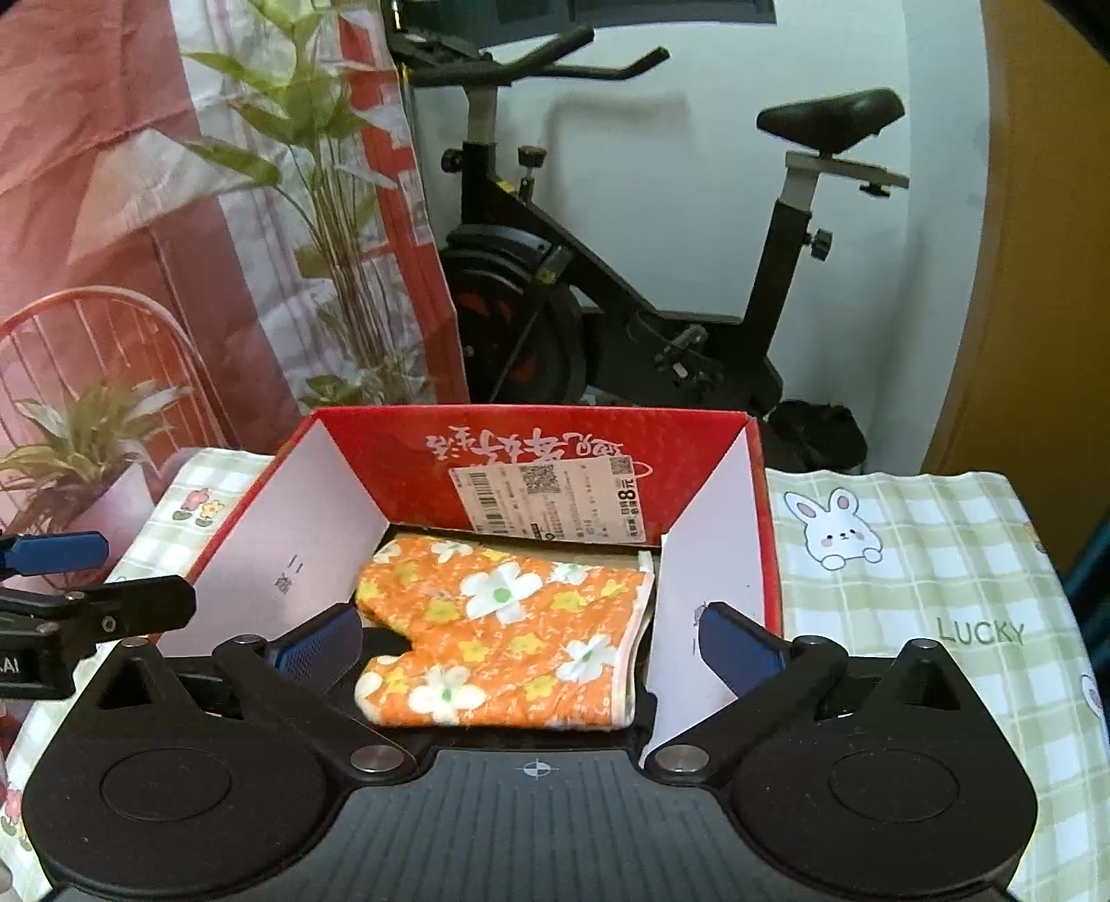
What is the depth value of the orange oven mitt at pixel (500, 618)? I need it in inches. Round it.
Approx. 13 in
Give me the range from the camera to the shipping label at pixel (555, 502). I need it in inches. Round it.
Approx. 14 in
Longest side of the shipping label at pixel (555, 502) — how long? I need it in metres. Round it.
Approx. 0.13 m
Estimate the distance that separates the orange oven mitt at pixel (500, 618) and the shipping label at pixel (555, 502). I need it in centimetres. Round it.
Approx. 9 cm
